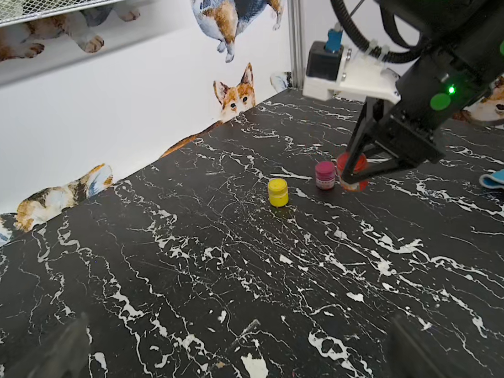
forward distance from the jaw tips along the approach axis to the yellow jar at (277, 192) (centimeters) ... 37
the yellow jar at (277, 192) left-right relation to gripper ... right
